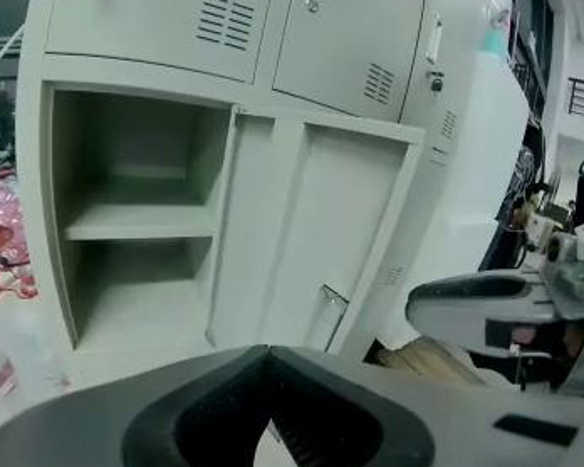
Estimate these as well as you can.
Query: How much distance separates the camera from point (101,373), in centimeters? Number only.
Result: 37.3
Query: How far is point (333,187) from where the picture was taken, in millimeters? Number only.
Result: 223
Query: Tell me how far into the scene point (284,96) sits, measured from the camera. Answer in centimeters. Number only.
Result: 33.8
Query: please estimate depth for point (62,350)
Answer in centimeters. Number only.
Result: 31.5
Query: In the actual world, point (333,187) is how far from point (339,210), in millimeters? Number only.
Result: 22
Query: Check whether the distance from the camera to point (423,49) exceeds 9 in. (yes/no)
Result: Yes.
